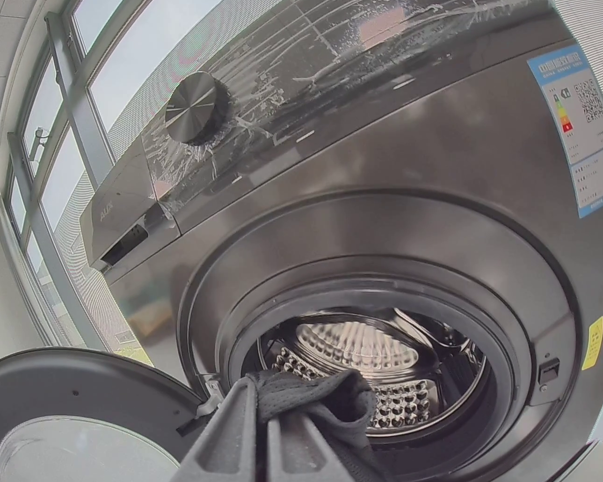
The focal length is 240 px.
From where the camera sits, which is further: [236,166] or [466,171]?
[236,166]

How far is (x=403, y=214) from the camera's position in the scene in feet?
0.539

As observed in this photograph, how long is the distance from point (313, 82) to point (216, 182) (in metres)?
0.104

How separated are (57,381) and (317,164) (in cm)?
35.7

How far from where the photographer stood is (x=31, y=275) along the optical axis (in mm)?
1875

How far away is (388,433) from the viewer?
0.318m

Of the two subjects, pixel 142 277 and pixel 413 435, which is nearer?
pixel 142 277

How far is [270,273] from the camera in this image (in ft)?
0.688

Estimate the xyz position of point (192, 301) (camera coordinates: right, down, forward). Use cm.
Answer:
(-11.7, 6.7, 24.2)

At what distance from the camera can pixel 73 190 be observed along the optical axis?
1294 mm

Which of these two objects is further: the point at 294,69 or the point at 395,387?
the point at 395,387

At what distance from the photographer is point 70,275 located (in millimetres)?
1635

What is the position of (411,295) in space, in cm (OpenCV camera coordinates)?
(8.3, 4.0, 17.6)

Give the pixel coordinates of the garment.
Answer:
(320, 392)

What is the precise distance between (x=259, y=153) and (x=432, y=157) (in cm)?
11.6

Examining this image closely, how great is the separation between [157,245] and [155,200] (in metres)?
0.052

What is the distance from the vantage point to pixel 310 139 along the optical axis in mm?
159

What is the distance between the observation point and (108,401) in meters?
0.193
